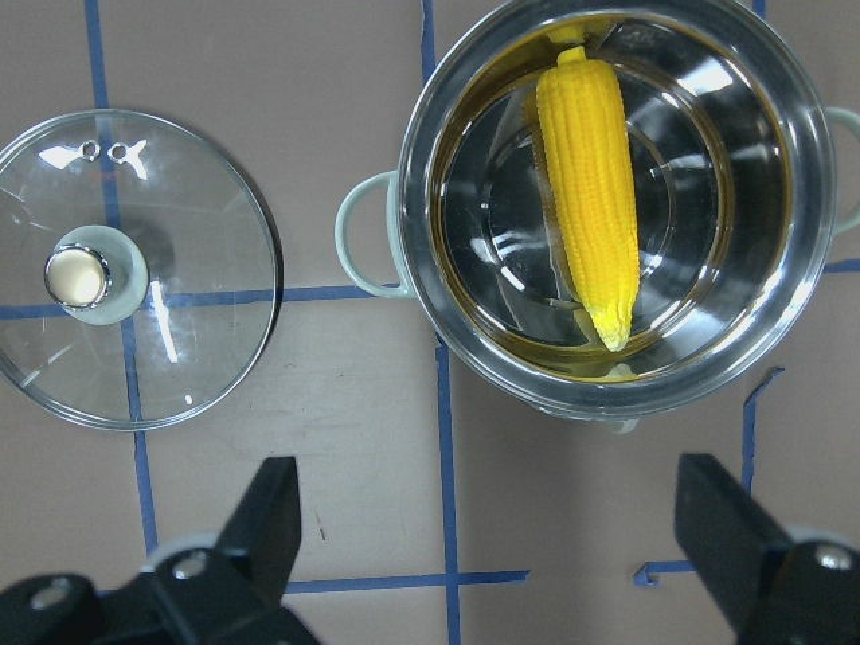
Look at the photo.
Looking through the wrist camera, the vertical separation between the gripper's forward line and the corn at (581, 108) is 12 cm up.
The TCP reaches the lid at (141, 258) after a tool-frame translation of 23 cm left, 2 cm up and 28 cm forward.
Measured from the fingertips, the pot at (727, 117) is 31 cm away.
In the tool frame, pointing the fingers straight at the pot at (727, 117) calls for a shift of 15 cm right and 11 cm up.
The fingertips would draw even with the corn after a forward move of 24 cm.
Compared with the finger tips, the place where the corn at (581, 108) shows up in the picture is higher.
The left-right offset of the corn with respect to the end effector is 7 cm right.
